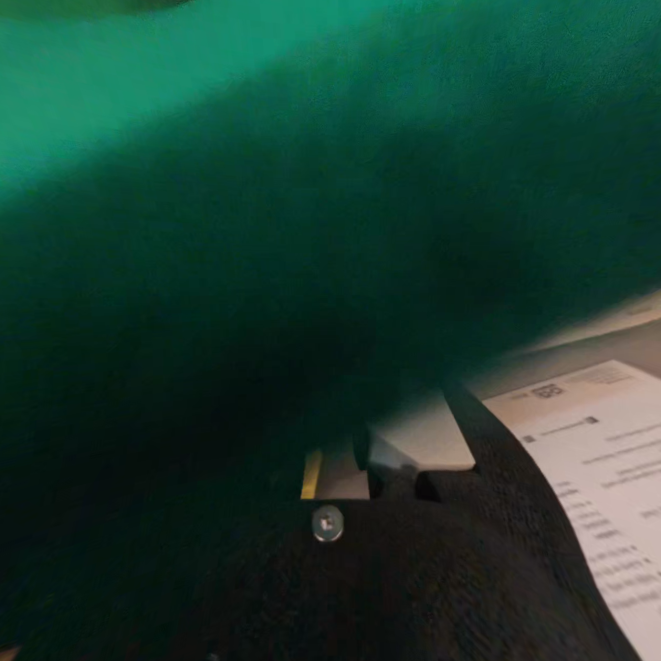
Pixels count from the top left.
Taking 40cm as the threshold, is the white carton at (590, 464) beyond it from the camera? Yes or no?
no
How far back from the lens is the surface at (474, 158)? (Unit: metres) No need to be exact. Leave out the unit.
0.05
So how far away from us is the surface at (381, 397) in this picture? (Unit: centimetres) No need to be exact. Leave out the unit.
6
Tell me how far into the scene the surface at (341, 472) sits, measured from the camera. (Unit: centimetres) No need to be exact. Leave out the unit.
24
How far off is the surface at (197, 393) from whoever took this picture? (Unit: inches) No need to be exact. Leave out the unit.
2
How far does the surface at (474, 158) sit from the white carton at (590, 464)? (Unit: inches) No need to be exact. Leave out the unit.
10
